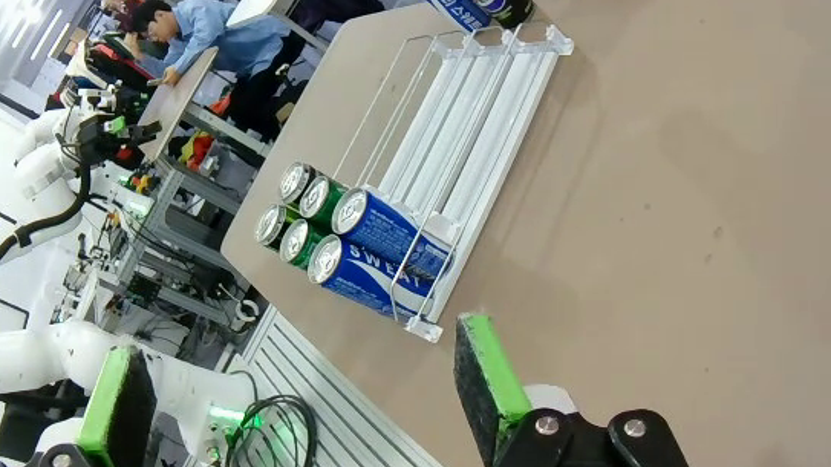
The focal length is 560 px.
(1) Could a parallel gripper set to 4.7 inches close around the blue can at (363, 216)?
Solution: yes
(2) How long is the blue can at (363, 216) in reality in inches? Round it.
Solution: 5
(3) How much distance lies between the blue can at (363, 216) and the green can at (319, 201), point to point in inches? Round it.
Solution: 4
